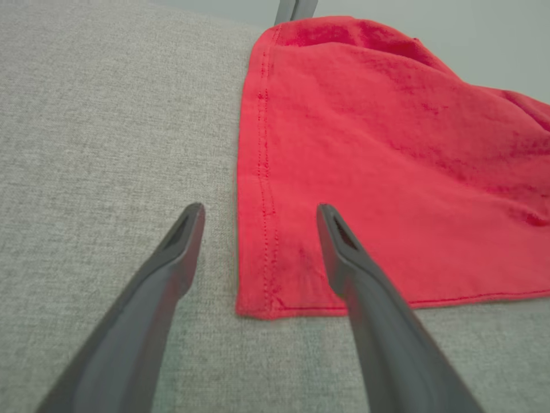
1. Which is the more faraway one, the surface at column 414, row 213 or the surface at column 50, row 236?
the surface at column 414, row 213
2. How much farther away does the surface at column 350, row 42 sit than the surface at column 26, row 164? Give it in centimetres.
11.7 centimetres
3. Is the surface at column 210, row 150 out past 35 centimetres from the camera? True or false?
false
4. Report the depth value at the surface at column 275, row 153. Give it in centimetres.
16.7 centimetres
